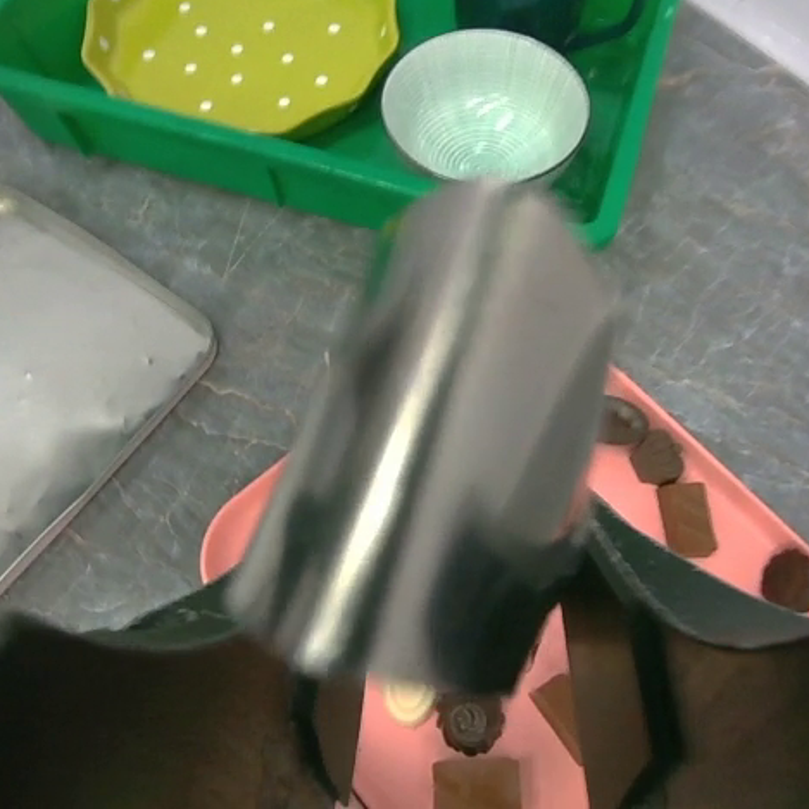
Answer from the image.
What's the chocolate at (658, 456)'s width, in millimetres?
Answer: ~26 millimetres.
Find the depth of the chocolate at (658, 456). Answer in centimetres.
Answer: ~33 centimetres.
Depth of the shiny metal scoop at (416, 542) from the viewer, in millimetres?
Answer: ~82 millimetres.
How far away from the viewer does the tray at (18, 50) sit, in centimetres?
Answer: ~39 centimetres.
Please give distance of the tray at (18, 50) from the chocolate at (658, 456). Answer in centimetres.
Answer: ~43 centimetres.
